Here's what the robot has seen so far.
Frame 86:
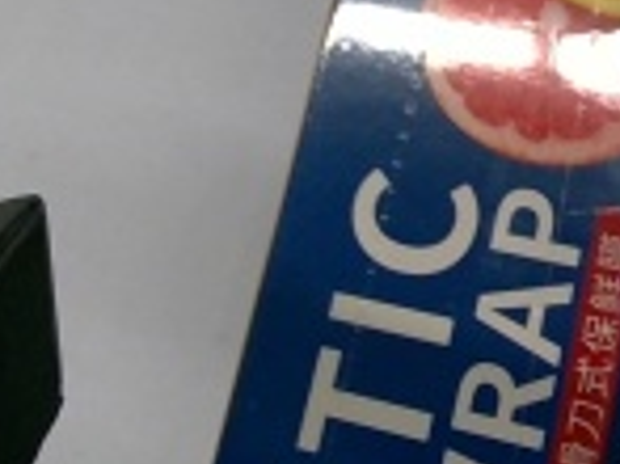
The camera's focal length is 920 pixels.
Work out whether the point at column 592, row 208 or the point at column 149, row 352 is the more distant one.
The point at column 149, row 352.
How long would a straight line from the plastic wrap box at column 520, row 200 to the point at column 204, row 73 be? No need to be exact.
8 centimeters.
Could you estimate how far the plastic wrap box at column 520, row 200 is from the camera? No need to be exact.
10 centimeters.
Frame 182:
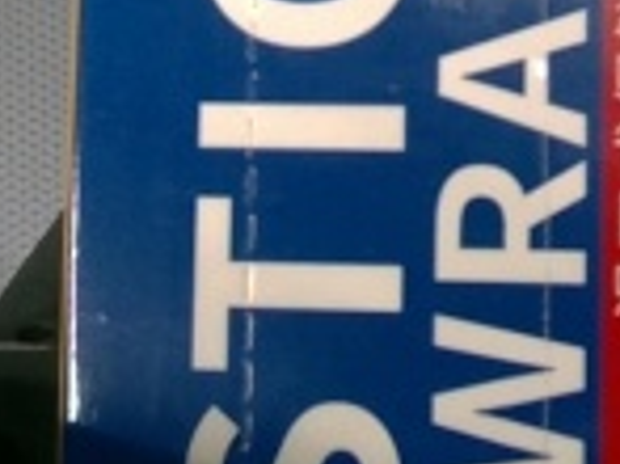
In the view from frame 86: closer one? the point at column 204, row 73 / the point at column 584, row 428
The point at column 584, row 428.
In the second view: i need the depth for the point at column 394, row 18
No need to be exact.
7 centimeters.
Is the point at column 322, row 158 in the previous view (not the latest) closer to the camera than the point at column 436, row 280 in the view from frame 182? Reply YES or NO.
NO.
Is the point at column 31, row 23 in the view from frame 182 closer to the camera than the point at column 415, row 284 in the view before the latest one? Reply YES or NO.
NO.
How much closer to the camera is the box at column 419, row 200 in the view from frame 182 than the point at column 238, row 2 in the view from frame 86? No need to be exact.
10 centimeters.
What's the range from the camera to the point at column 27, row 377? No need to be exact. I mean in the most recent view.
8 centimeters.
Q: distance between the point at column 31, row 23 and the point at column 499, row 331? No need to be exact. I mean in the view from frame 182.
23 centimeters.
